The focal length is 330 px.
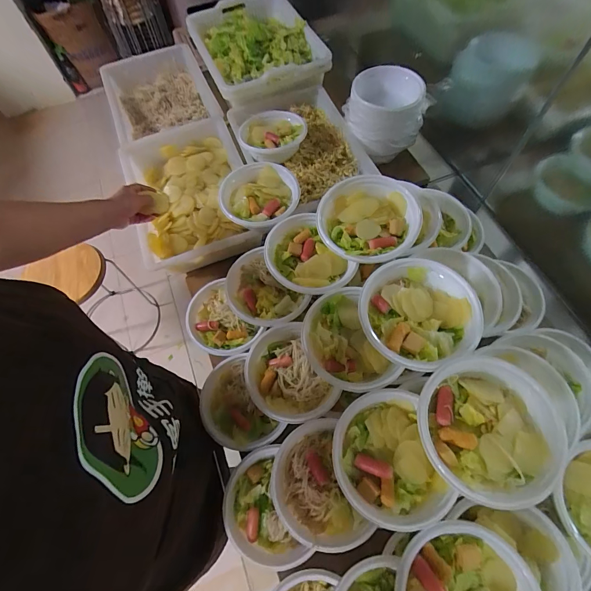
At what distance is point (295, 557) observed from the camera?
524mm

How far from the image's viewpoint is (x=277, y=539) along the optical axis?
53.9cm

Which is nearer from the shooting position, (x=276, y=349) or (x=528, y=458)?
(x=528, y=458)

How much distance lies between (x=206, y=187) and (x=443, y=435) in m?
0.80

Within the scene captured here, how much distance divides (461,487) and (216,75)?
121.2cm

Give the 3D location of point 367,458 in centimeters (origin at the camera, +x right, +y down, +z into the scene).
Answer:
(10.0, 22.7, 46.0)

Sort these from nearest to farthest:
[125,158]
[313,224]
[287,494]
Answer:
[287,494] < [313,224] < [125,158]

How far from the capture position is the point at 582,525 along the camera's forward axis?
472 millimetres

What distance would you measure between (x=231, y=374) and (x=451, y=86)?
1084mm

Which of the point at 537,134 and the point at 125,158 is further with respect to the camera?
the point at 537,134

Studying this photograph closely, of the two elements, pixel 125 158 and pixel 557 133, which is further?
pixel 557 133

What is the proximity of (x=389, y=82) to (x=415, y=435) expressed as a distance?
3.403 feet

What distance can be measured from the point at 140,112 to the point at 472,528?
1.37 meters

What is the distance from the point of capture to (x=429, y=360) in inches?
18.14

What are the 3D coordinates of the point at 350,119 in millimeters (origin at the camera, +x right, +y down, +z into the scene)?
(174, -552, 1040)

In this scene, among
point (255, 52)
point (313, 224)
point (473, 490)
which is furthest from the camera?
point (255, 52)

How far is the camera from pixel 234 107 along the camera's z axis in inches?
44.65

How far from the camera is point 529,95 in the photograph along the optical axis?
1008 mm

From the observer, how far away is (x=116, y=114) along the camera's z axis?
0.96m

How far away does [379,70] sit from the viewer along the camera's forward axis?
3.438 ft

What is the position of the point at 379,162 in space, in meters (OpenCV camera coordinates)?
(0.269, -0.425, 1.059)

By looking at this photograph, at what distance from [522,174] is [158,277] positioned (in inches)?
63.11

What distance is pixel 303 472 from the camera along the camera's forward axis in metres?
0.51
